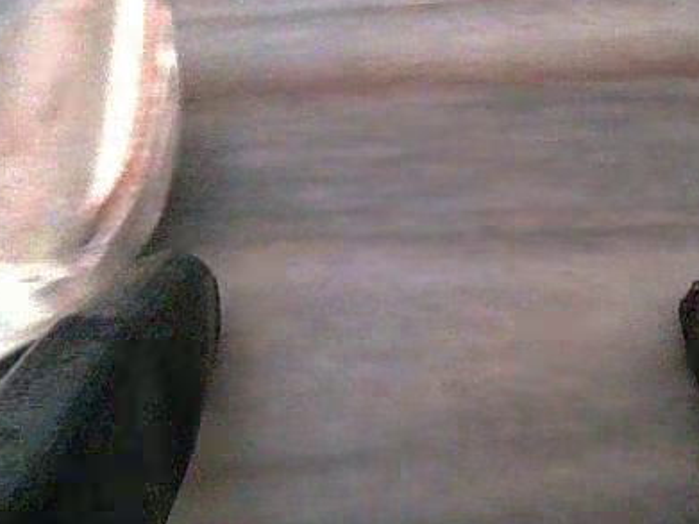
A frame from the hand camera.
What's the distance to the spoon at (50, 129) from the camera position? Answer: 11.2 centimetres
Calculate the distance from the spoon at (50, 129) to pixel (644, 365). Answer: 9.3 centimetres
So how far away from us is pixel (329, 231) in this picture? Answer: 11.0 centimetres
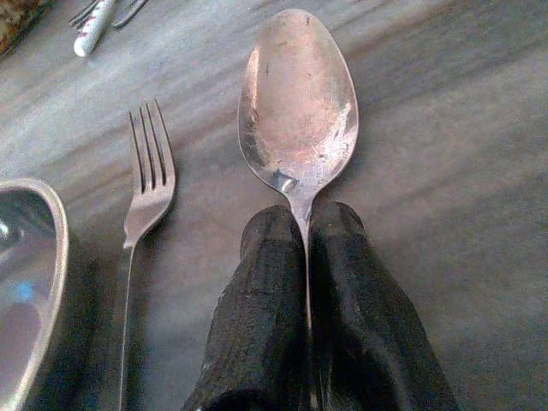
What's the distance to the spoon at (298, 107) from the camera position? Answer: 11.5 centimetres
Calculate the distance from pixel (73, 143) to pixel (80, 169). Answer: 2.9 centimetres
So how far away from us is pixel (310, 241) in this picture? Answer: 9.7 centimetres
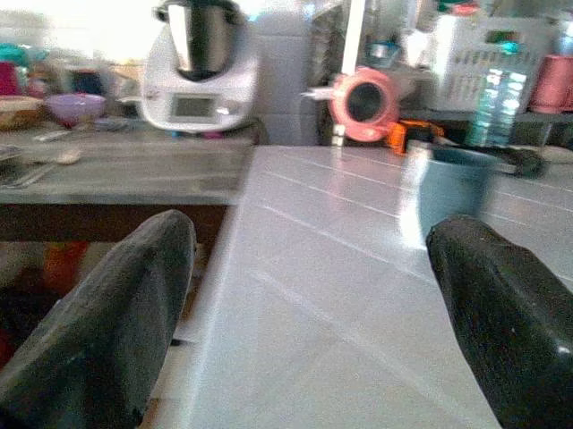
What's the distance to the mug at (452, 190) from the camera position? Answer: 32.7 centimetres
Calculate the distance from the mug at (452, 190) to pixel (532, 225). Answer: 18.7 centimetres
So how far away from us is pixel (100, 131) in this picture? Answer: 90.0 centimetres
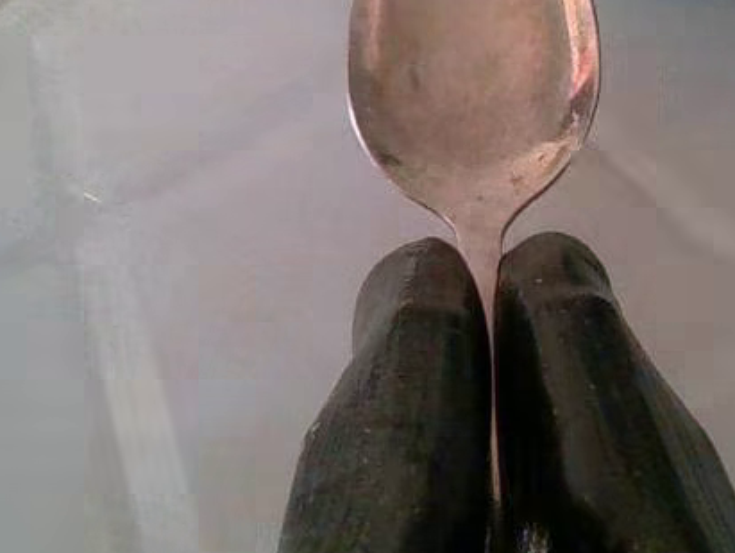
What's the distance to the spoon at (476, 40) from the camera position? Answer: 11.4 centimetres
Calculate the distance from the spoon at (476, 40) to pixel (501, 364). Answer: 5.9 centimetres
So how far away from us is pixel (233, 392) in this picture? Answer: 11.9 centimetres
